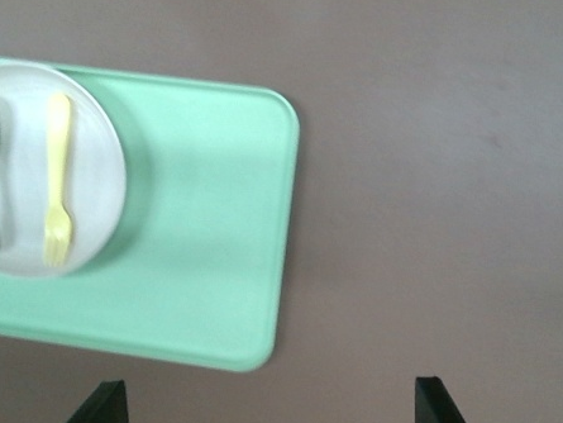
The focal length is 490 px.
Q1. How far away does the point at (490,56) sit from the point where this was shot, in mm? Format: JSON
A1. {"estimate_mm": 415}

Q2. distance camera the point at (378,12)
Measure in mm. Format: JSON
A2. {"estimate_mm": 422}

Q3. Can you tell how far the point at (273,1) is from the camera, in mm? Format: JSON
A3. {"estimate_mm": 432}

